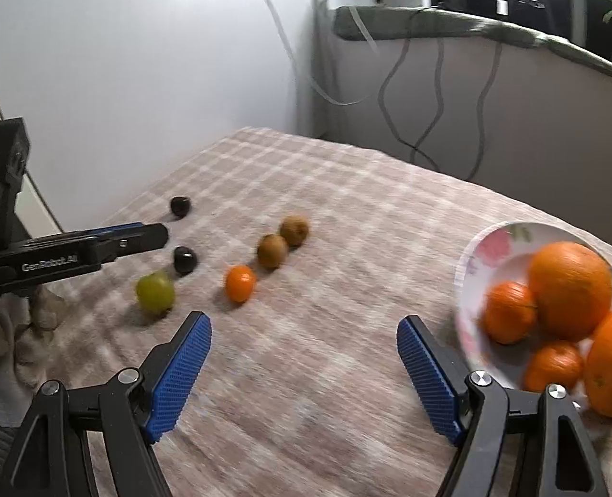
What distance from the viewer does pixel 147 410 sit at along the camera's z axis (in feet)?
0.200

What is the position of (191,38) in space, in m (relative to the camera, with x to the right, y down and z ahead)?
(-0.174, -0.320, 0.342)

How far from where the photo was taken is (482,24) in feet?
1.076

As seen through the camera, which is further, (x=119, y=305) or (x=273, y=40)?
(x=273, y=40)

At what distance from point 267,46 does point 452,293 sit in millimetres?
526

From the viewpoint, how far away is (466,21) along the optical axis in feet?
1.125

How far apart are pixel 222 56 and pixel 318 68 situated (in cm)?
27.2

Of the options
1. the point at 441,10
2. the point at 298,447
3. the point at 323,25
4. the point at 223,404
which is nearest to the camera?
the point at 298,447

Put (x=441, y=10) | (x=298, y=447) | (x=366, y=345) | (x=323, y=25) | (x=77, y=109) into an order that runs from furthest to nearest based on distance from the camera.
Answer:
1. (x=323, y=25)
2. (x=441, y=10)
3. (x=77, y=109)
4. (x=366, y=345)
5. (x=298, y=447)

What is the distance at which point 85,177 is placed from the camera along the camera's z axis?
308mm

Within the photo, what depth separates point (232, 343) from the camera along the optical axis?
7.49 inches

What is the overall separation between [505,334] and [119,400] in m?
0.184

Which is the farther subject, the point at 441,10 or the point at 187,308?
the point at 441,10

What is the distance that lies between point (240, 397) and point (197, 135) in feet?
1.360

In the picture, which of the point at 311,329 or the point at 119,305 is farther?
the point at 119,305

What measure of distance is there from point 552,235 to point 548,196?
0.398m

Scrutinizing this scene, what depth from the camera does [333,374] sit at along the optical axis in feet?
0.555

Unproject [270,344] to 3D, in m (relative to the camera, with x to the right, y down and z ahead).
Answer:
(-0.024, 0.064, 0.189)

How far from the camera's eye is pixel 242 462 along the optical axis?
13.1cm

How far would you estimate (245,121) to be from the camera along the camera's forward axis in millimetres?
504

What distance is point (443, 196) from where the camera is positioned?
284 mm

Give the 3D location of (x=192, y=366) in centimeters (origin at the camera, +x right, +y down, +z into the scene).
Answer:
(-3.9, 4.1, 9.2)

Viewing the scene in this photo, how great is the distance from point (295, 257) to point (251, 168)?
0.168 meters
